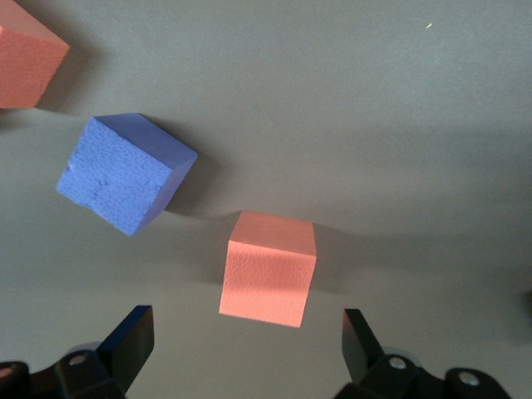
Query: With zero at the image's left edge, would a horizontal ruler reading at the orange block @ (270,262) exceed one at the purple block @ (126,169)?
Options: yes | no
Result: yes
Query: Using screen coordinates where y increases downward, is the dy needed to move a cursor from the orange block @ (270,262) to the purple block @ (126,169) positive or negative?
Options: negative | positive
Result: negative
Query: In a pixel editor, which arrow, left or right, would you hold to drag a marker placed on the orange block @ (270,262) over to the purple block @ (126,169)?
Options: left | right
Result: left
